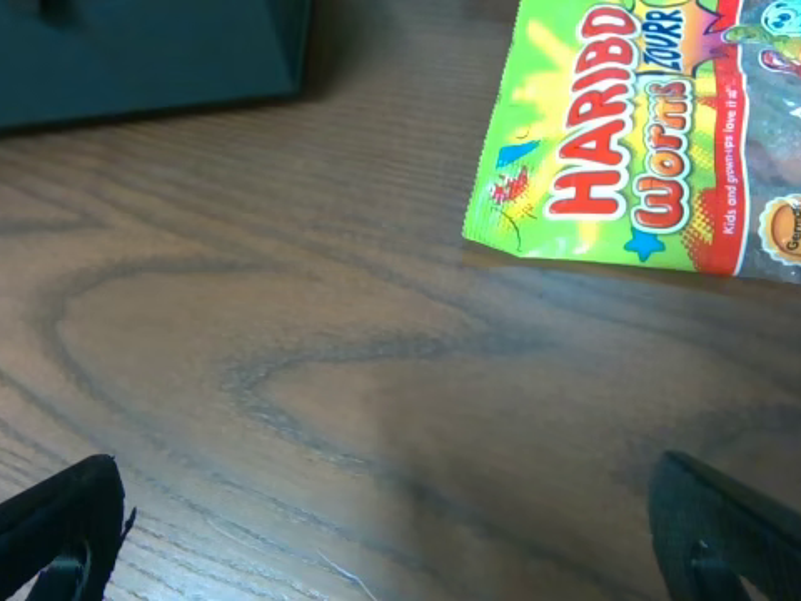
Measured from the fingertips in the gripper frame, the Haribo bag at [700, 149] lies 0.110 metres to the right, 0.041 metres up and 0.118 metres forward.
